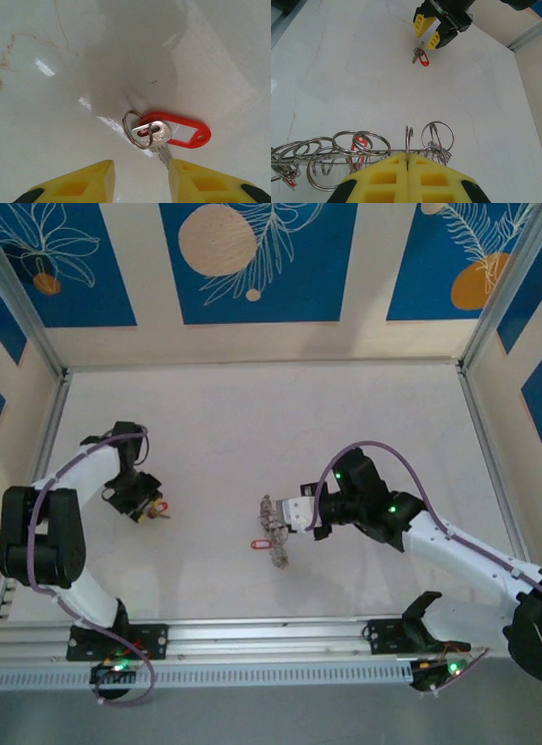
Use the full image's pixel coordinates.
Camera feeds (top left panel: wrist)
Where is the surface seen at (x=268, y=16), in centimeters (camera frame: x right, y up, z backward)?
(6.5, 4.1, -8.4)

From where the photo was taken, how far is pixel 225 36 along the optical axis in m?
0.088

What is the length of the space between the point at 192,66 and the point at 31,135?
0.107 meters

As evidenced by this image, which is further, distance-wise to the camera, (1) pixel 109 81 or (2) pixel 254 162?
(2) pixel 254 162

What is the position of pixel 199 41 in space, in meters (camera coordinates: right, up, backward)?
(0.032, 0.031, -0.089)

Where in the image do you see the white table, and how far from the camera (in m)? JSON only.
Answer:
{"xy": [53, 98], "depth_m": 0.101}

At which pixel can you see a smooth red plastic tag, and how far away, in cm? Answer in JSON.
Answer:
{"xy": [185, 133], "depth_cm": 11.7}

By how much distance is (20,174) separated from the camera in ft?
0.426

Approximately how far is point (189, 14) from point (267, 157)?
12.3 centimetres

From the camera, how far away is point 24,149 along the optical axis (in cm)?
11.8

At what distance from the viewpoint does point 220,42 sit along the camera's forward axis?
0.089m

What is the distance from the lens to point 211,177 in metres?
0.070

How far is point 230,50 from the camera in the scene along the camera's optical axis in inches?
3.60

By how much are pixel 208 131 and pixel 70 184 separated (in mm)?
87

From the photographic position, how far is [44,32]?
8.4 centimetres

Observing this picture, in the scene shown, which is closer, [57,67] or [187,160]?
[57,67]

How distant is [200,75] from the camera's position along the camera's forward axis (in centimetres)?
9.8

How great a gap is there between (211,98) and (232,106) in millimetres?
15

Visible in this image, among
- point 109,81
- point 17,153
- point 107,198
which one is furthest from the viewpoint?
point 17,153

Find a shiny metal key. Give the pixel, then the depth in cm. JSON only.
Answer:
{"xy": [152, 132], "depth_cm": 11.2}
